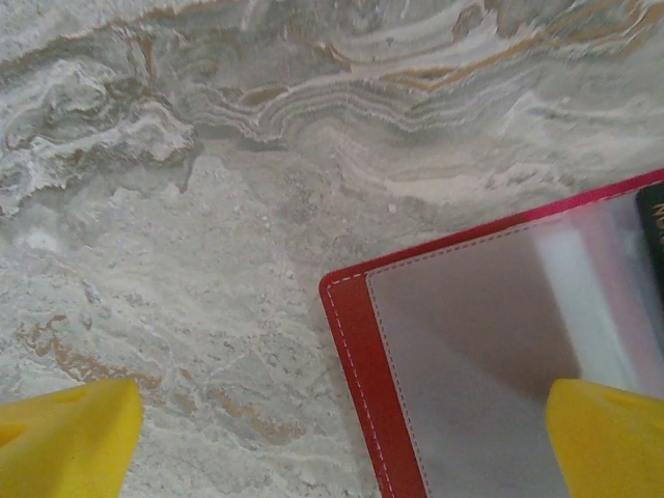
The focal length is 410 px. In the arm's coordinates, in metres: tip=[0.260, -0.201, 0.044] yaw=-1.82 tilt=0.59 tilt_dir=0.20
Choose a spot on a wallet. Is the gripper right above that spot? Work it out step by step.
Wallet: at (467, 352)
Spot straight below the gripper: (368, 376)
Error right in the image ≈ 0.028 m
Error up in the image ≈ 0.009 m
Image right, in the arm's axes = (cos(yaw), sin(yaw)) = (cos(-1.82), sin(-1.82)) = (-0.247, -0.969)
Image up, in the arm's axes = (-sin(yaw), cos(yaw)) = (0.969, -0.247)
Move = error right × image right + error up × image up = 0.028 × (-0.247, -0.969) + 0.009 × (0.969, -0.247) = (0.002, -0.029) m
Target = tip + move = (0.260, -0.201) + (0.002, -0.029) = (0.262, -0.230) m
Distance to move = √(0.002² + (-0.029)²) = 0.029 m
Lined up (within 0.02 m)? 0.029 ≥ 0.02, so no
